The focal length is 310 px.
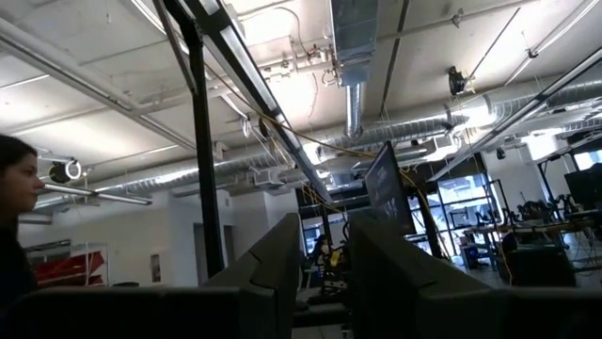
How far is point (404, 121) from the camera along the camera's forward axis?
163.13 inches

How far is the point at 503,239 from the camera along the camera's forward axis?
4.402 metres

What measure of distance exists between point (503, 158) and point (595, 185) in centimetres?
166.9

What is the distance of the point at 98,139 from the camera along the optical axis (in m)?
3.589

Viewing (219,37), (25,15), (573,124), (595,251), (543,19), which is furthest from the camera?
(573,124)

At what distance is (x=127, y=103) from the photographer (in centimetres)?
292.7

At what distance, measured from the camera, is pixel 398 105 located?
4.092 metres

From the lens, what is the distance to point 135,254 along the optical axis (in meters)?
4.731

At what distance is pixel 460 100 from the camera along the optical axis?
404.5cm

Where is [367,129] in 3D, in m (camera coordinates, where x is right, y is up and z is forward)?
(0.956, 0.560, 4.205)

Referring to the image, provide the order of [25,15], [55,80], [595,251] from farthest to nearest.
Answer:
[595,251] → [55,80] → [25,15]

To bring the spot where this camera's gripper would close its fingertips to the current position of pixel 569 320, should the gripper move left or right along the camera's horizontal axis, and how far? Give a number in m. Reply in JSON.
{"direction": "right", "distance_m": 0.022}

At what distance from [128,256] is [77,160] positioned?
167.9cm

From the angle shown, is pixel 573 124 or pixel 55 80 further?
pixel 573 124

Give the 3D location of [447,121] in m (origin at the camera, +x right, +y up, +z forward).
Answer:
(2.040, 0.658, 4.153)

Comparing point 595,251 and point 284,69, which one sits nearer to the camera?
point 284,69

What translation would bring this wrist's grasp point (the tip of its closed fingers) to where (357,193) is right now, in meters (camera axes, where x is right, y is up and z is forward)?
(1.025, -0.382, 5.167)

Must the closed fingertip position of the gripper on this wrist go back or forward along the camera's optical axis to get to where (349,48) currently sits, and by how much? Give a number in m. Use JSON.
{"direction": "forward", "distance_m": 2.380}

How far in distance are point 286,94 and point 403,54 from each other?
1.296 metres

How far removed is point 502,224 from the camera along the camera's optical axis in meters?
4.627

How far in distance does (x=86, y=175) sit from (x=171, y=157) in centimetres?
127.2

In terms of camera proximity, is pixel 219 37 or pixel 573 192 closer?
pixel 219 37

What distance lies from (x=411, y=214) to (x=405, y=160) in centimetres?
422.7

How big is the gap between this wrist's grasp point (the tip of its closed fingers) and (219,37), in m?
1.696

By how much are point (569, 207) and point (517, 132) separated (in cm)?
121.6

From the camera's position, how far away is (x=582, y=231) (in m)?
3.634

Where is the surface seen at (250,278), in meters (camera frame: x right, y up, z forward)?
(-0.009, -0.022, 0.061)
